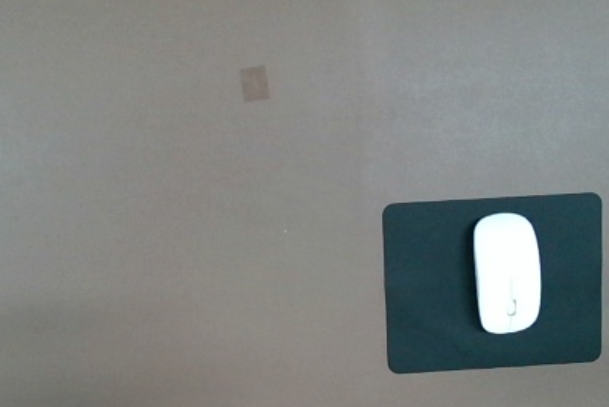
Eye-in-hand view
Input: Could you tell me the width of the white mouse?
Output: 5.8 centimetres.
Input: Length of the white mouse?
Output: 11.0 centimetres.
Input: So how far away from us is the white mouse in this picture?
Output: 53.5 centimetres.
